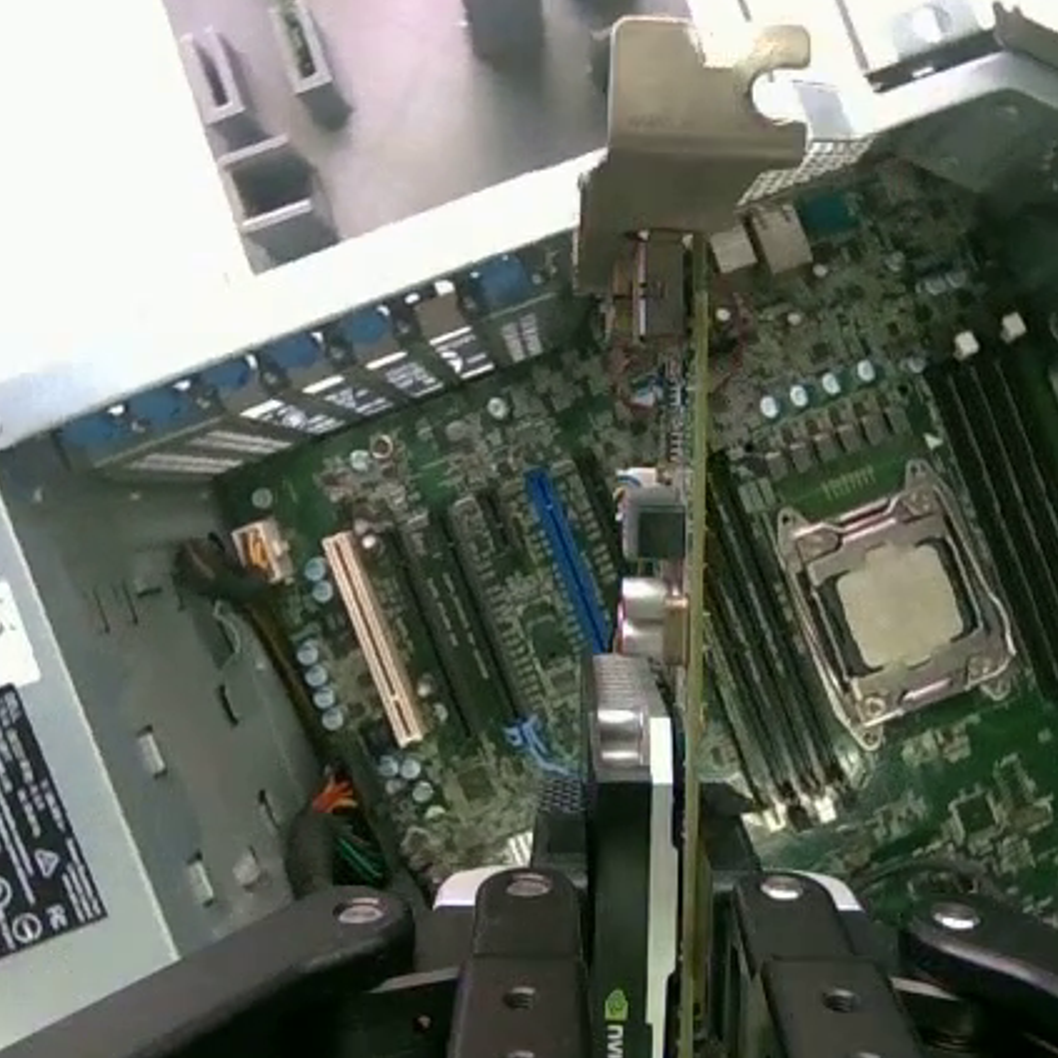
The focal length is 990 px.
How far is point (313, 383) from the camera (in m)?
0.289
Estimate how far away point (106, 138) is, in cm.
41.2
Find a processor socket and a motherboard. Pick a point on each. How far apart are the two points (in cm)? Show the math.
Processor socket: pixel (901, 611), depth ≈ 38.8 cm
Motherboard: pixel (929, 674), depth ≈ 39.0 cm
Gap across the image ≈ 2.8 cm
Depth gap = 39.0 - 38.8 = 0.2 cm
Total distance = √(gap across the image² + depth gap²) = √(2.8² + 0.2²) = 2.8 cm
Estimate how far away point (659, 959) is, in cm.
12.9
